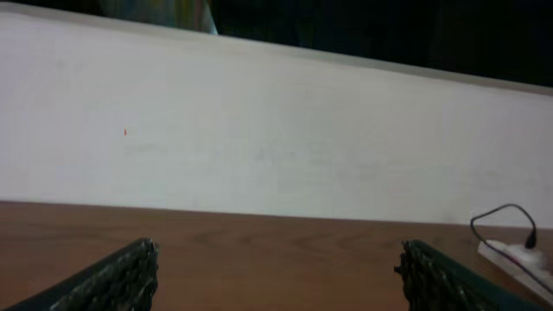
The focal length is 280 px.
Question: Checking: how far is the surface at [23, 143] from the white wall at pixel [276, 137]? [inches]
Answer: approximately 19.8 in

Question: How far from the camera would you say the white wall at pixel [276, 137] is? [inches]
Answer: approximately 24.3 in

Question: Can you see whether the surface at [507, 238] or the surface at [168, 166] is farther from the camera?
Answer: the surface at [507, 238]

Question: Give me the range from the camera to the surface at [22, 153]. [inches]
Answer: approximately 21.7 in

